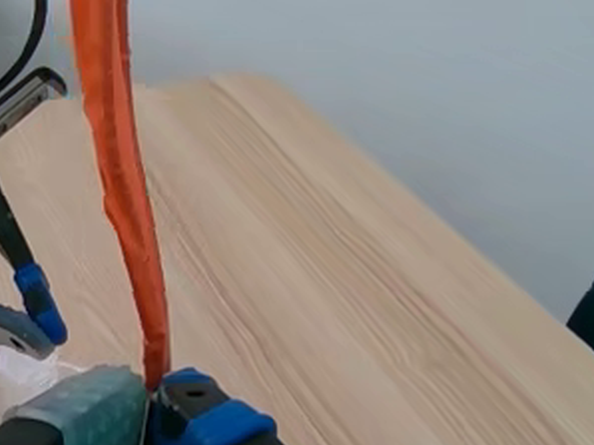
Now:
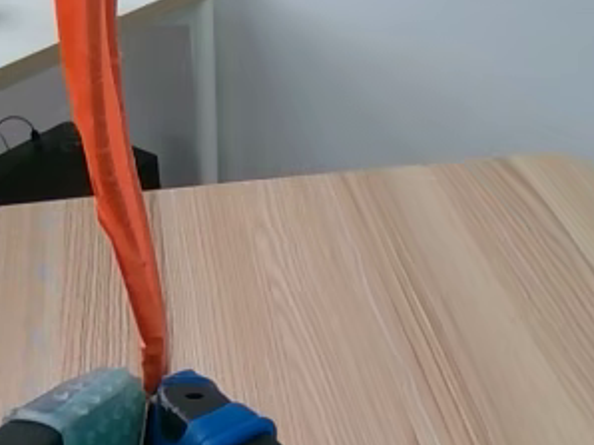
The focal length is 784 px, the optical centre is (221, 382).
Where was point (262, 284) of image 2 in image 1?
[17, 173]
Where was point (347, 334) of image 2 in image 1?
[87, 196]
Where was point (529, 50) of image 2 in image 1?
[224, 4]
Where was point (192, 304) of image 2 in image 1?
out of view
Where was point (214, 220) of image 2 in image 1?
out of view
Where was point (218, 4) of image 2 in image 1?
out of view
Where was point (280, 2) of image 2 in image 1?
out of view
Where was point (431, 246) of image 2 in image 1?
[149, 136]
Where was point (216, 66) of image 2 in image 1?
out of view
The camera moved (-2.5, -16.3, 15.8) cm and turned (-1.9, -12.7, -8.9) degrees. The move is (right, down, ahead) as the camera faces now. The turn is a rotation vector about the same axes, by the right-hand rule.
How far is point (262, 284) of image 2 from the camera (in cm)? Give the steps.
In image 1: (17, 173)
Lens distortion: small
Corrected for the turn = (17, 173) rotated by (1.9, 12.7, 8.9) degrees = (229, 136)
Parallax in y = 136 − 284 = -148 px
Pixels from centre = 136 − 382 = -246 px
Depth = (focal length × move down − pixels from centre × move ahead) / parallax = (784 × (-16.3) − (-246) × 15.8) / (-148) = (-12779.2 − (-3886.8)) / (-148) = -8892.4 / (-148) = 60.1 cm
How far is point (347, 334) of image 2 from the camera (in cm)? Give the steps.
In image 1: (87, 196)
Lens distortion: small
Corrected for the turn = (87, 196) rotated by (1.9, 12.7, 8.9) degrees = (293, 165)
Parallax in y = 165 − 334 = -169 px
Pixels from centre = 165 − 382 = -217 px
Depth = (focal length × move down − pixels from centre × move ahead) / parallax = (784 × (-16.3) − (-217) × 15.8) / (-169) = (-12779.2 − (-3428.6)) / (-169) = -9350.6 / (-169) = 55.3 cm
